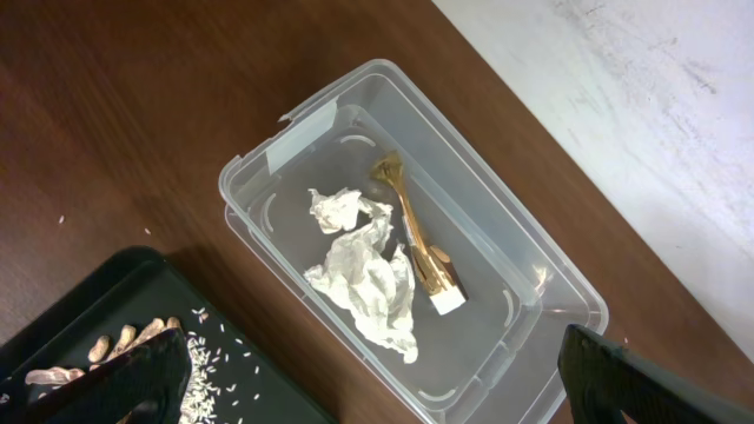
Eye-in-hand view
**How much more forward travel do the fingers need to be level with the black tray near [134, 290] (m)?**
approx. 0.199 m

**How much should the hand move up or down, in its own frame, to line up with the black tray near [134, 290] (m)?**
0.136 m down

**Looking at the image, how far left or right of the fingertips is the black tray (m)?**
0.215 m to the left

